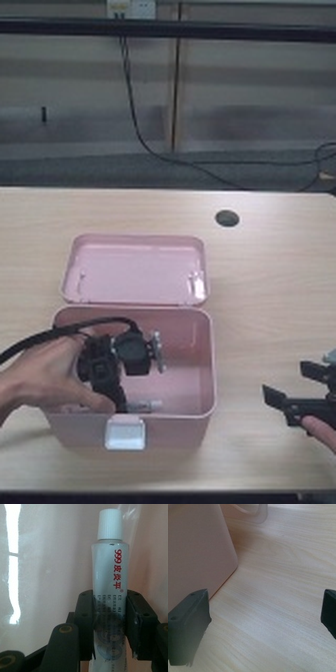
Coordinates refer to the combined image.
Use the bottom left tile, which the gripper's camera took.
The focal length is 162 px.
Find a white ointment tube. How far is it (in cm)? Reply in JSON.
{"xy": [108, 589], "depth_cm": 9.1}
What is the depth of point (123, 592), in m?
0.093
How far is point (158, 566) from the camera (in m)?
0.122
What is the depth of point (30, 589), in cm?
14.2
